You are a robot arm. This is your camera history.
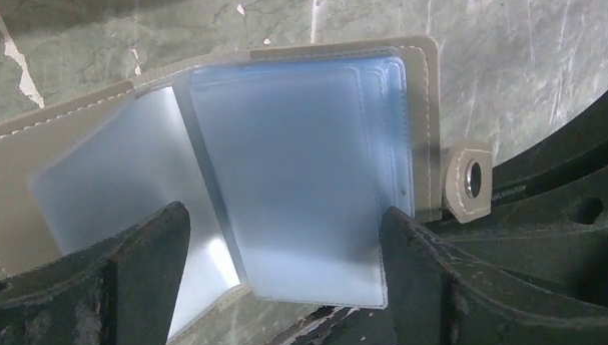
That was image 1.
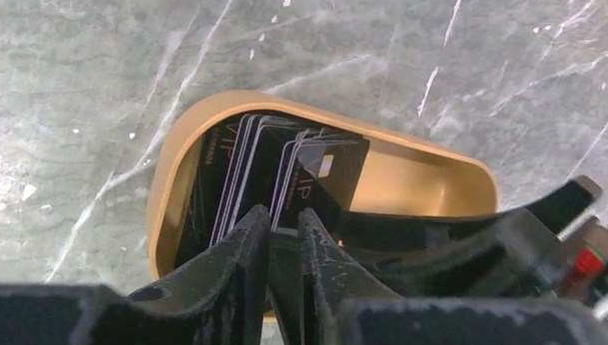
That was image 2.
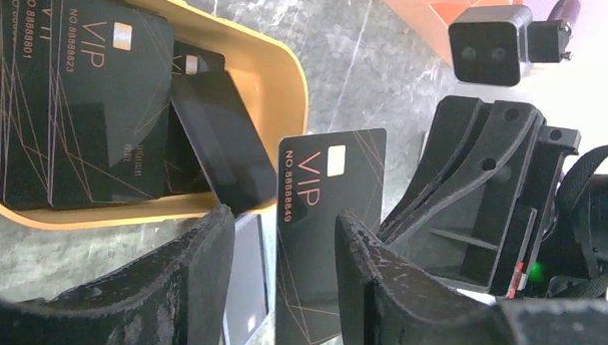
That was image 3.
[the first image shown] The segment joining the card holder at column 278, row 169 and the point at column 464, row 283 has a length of 77 mm.
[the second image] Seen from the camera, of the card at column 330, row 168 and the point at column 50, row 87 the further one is the card at column 330, row 168.
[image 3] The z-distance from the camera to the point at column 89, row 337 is 48 mm.
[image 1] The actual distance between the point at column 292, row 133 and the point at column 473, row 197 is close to 56 mm.
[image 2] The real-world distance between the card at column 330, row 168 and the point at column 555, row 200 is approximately 95 mm.
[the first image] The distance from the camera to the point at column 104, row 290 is 87 mm.
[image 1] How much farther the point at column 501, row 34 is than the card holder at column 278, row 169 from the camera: 129 mm.
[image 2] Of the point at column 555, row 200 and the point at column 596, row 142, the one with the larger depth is the point at column 596, row 142.
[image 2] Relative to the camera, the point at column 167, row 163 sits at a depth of 175 mm.
